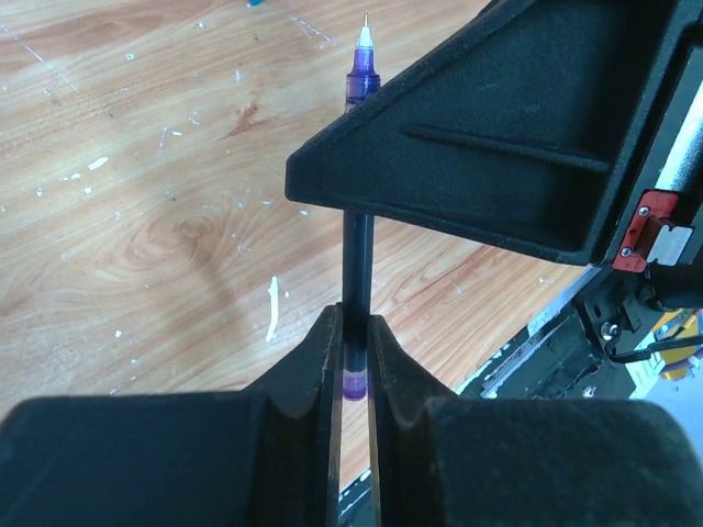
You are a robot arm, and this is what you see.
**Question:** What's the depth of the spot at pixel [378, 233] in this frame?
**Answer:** ~25.8 cm.

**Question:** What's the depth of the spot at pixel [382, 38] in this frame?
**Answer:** ~26.5 cm.

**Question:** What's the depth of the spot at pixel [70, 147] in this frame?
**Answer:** ~19.0 cm.

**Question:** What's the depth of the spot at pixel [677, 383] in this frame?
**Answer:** ~38.9 cm.

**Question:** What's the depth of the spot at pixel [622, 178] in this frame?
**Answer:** ~9.4 cm.

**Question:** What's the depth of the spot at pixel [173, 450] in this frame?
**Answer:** ~3.2 cm.

